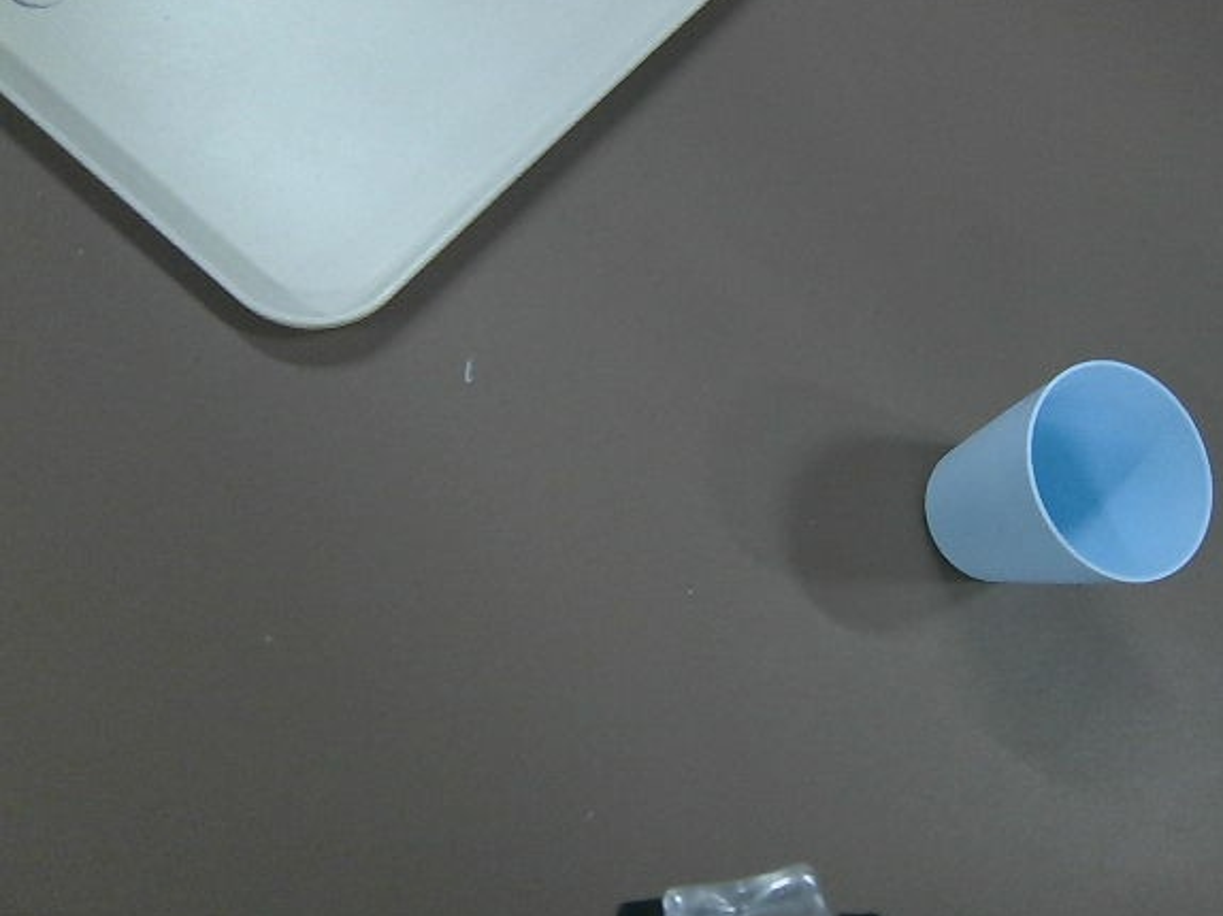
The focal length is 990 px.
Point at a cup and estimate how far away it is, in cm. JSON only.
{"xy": [1081, 484], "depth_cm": 39.2}
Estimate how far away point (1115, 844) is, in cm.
38.9
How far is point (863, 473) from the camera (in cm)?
39.8
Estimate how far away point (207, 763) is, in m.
0.30
